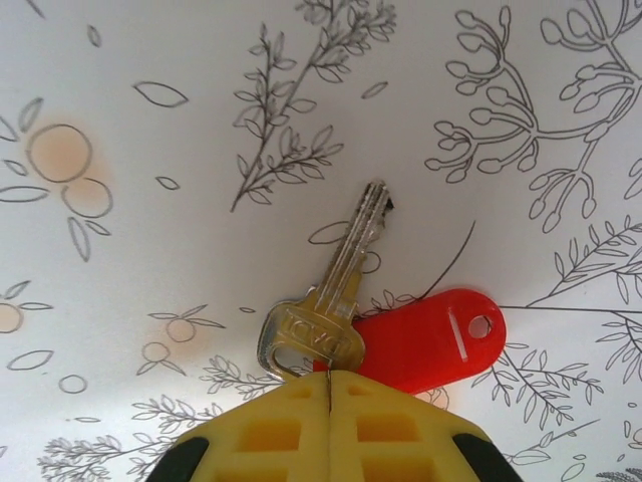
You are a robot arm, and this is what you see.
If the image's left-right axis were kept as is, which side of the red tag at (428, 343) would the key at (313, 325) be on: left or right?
Left.

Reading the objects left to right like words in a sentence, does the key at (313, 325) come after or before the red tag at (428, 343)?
Before.

